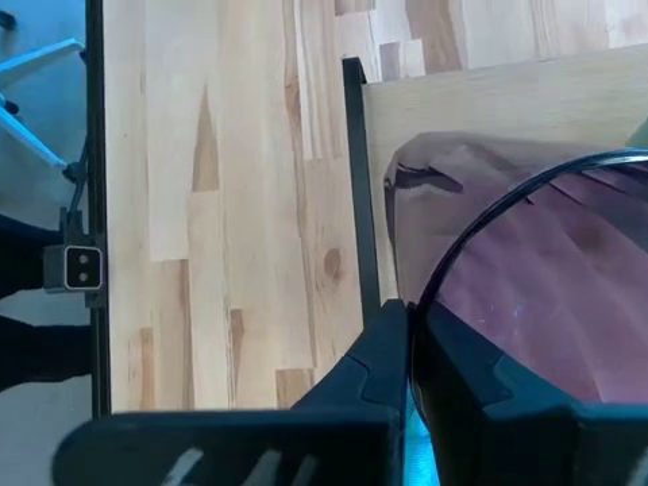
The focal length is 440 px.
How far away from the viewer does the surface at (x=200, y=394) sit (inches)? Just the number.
18.3
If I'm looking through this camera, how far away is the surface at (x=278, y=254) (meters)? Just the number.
0.458
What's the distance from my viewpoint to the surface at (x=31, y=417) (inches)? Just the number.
56.0
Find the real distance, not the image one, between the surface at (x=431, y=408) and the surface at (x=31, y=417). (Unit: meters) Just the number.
1.688
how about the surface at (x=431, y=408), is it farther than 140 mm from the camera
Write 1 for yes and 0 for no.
0
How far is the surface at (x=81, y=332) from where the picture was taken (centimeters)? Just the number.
125.1
